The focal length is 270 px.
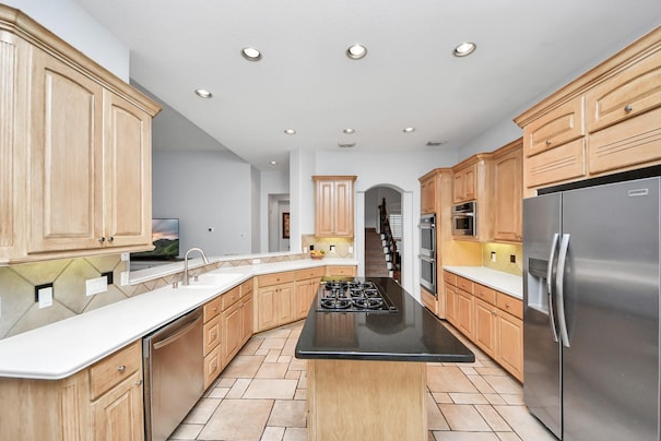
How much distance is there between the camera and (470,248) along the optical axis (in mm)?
4081

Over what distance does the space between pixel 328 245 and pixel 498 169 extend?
9.61 feet

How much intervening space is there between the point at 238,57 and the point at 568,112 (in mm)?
2456

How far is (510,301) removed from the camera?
2537 millimetres

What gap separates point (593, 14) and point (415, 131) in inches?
88.6

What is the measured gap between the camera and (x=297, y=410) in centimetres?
218

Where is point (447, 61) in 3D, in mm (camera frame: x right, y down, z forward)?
(978, -1333, 2292)

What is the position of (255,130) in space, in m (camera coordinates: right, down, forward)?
(-1.10, -1.30, 3.92)

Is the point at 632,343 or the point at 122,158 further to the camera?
the point at 122,158

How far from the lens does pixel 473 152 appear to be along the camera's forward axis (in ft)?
14.4

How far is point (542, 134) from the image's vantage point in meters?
2.10

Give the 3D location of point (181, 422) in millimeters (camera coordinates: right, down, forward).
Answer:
(-1112, 1515, 2011)

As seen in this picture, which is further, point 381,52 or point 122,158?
point 381,52

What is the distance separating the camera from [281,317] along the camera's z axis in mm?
3850

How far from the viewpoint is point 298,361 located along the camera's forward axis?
2984 mm

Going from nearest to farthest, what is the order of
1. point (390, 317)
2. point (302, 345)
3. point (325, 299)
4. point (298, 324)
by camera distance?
point (302, 345), point (390, 317), point (325, 299), point (298, 324)

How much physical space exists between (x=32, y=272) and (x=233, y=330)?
68.7 inches

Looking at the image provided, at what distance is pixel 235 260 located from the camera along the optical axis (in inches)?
157

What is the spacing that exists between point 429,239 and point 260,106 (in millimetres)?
3164

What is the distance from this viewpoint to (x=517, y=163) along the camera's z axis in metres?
2.92

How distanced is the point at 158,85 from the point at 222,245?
4.22 metres

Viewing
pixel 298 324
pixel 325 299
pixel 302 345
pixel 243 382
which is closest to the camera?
pixel 302 345

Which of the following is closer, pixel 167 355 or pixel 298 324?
pixel 167 355
